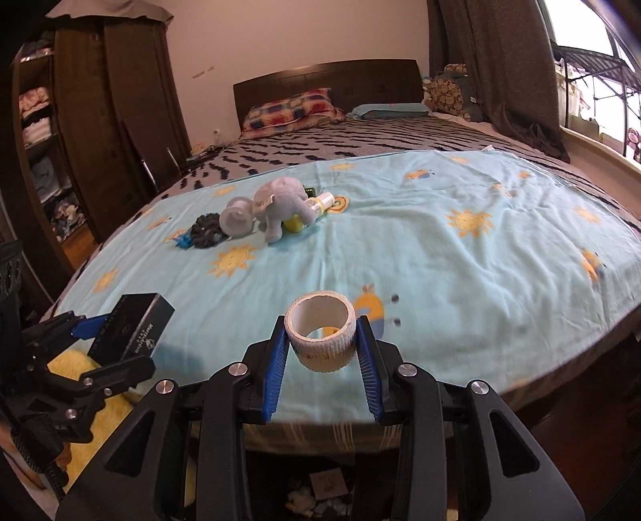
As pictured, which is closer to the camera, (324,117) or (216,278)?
(216,278)

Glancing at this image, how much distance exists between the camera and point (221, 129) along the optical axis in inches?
68.64

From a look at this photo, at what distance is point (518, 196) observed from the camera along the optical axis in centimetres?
29.9

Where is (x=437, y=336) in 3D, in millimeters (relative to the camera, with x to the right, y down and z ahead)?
(85, 52, 158)

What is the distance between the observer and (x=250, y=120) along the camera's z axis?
142.6 centimetres

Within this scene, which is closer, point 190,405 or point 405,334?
point 190,405

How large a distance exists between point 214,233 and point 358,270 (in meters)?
0.223

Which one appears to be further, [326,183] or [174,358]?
[326,183]

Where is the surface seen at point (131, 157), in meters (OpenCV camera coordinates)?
(-1.222, -0.690, 1.145)

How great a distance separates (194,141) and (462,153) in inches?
83.57

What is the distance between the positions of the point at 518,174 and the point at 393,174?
305mm

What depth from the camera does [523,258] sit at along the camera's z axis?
186 mm

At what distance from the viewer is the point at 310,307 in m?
0.119

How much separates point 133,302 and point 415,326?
0.709 ft

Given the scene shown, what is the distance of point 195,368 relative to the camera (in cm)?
17.9

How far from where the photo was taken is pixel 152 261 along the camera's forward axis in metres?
0.334

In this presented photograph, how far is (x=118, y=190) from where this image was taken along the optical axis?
1104 millimetres
